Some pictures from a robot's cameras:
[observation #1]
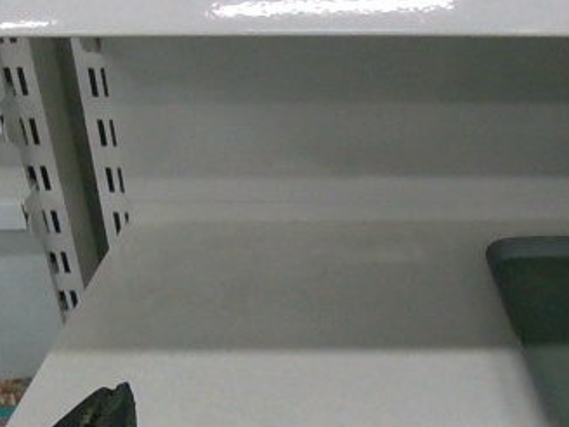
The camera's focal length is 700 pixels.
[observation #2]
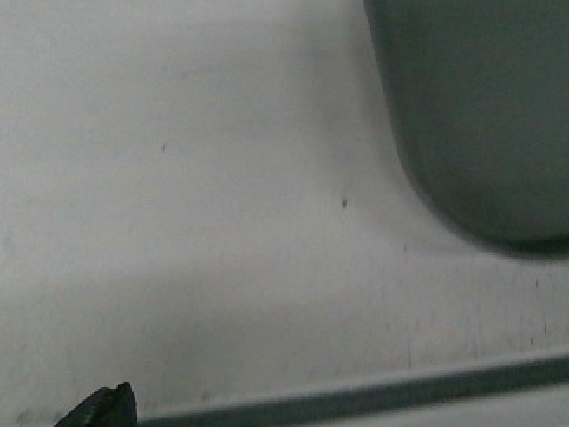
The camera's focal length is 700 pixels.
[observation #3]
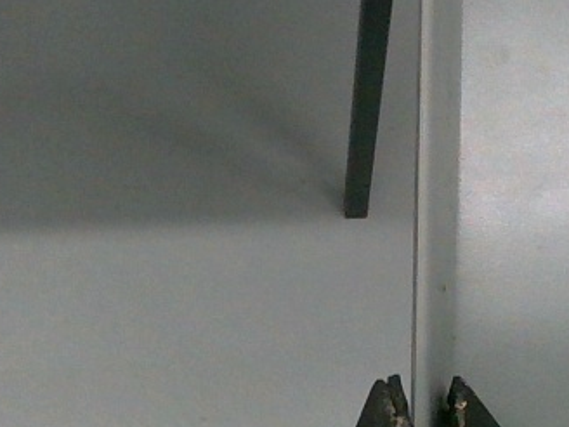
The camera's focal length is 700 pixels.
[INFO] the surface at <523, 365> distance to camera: 10.2 cm
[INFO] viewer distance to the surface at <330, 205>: 108.2 cm
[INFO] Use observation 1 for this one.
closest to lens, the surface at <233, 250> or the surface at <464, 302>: the surface at <464, 302>
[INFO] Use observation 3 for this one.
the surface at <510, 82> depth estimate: 11.3 cm
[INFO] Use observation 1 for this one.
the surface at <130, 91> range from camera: 64.7 cm
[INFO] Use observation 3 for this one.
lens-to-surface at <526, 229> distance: 10.7 cm
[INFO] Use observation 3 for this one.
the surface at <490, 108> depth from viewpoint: 11.3 cm
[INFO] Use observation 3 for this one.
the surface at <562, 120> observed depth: 11.1 cm
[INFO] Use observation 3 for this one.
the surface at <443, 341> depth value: 9.9 cm
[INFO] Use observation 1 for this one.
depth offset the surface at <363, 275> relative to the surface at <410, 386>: 13.0 cm
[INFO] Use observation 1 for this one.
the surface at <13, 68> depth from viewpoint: 63.5 cm
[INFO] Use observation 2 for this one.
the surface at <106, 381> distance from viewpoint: 14.0 cm
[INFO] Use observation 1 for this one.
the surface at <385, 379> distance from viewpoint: 47.6 cm
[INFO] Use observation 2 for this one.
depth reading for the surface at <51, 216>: 16.8 cm
